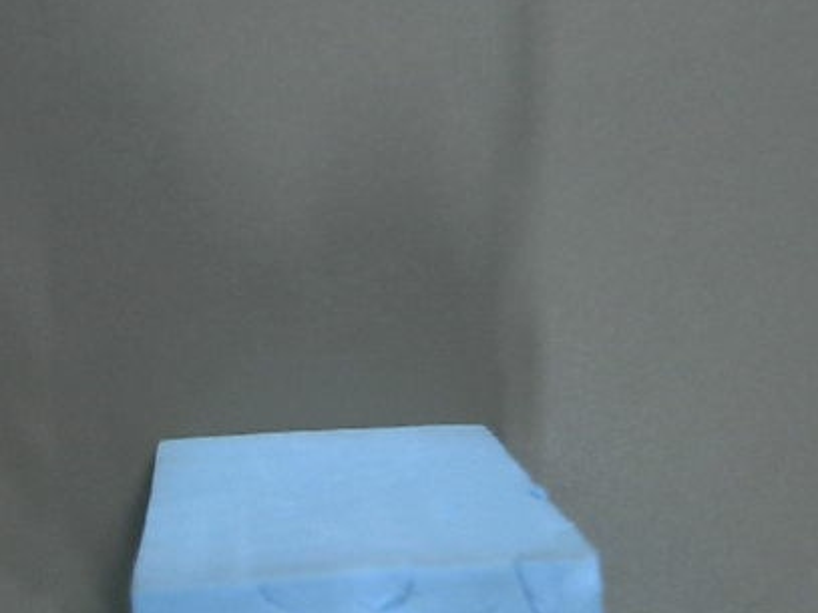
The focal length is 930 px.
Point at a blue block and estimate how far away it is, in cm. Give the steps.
Location: (378, 545)
Endpoints: (141, 545), (589, 545)
Size in the image = 589 - 141 = 448 px
Real size ~ 6.0 cm
Depth = focal length * real size / size in the image = 930 * 6.0 / 448 = 12.5 cm
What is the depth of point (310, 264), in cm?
17.7
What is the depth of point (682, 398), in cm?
18.4
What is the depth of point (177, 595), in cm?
11.5
